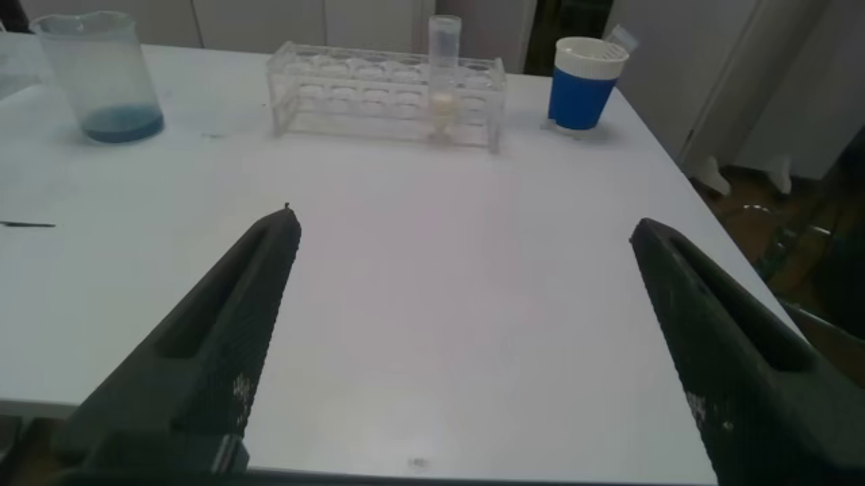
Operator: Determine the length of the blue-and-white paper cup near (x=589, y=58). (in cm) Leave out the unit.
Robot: 10.0
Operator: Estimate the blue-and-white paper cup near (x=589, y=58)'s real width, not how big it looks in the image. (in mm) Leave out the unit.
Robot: 62
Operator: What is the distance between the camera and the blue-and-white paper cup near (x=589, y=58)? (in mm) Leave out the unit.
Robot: 448
